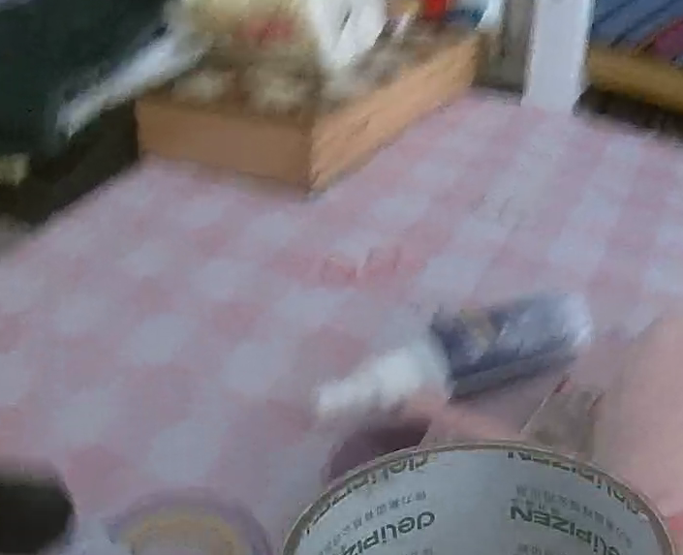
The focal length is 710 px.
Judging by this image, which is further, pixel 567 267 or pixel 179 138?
pixel 179 138

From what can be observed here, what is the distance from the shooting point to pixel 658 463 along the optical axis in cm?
19.1

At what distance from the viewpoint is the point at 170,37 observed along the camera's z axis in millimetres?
540

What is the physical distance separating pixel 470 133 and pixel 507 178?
0.07m

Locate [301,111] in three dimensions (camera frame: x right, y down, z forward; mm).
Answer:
(-25, -98, 422)

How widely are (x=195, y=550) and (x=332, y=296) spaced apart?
0.493 feet

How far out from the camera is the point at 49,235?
1.358ft

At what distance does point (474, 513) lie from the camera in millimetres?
152

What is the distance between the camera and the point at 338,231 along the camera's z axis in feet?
1.31

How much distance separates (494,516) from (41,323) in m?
0.27

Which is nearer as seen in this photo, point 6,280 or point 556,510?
point 556,510

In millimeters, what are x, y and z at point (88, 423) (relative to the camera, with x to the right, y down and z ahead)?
(-106, 56, 284)

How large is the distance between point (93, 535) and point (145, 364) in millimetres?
91

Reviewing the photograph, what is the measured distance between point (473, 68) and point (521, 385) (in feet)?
1.25

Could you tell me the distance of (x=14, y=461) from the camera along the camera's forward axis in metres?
0.27

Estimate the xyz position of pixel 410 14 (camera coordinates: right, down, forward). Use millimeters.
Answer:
(50, -224, 582)

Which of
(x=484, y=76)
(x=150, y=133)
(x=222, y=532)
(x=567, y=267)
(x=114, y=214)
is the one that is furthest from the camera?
(x=484, y=76)

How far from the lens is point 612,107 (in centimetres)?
57.6

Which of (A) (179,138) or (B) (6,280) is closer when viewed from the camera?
(B) (6,280)

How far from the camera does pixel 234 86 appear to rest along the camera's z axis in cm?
46.4

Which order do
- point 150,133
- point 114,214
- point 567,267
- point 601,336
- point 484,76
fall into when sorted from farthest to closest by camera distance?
point 484,76, point 150,133, point 114,214, point 567,267, point 601,336

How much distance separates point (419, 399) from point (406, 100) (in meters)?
0.29

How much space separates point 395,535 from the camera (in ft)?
0.48
